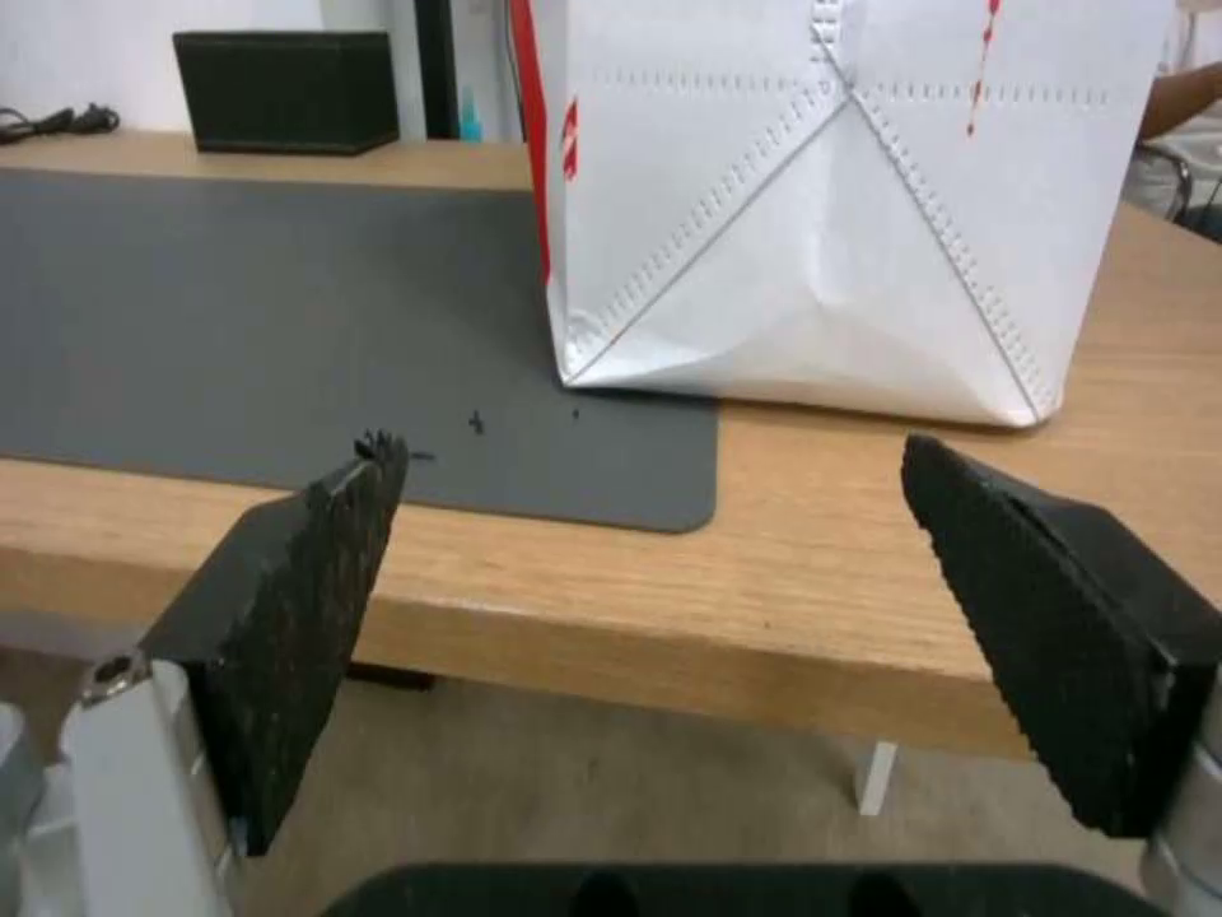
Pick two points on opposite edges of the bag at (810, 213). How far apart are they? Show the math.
Physical span ≈ 22.5 cm
Edge pixels: (539, 213), (1113, 213)
Apparent span = 1113 - 539 = 574 px
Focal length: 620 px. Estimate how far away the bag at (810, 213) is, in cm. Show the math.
Depth = focal length · physical span / apparent span = 620 · 22.5 / 574 = 24.3 cm
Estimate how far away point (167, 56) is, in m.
0.811
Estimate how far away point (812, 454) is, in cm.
25.4
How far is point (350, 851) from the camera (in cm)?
104.9
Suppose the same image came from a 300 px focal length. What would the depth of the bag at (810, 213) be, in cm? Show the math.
Depth = focal length · physical span / apparent span = 300 · 22.5 / 574 = 11.8 cm
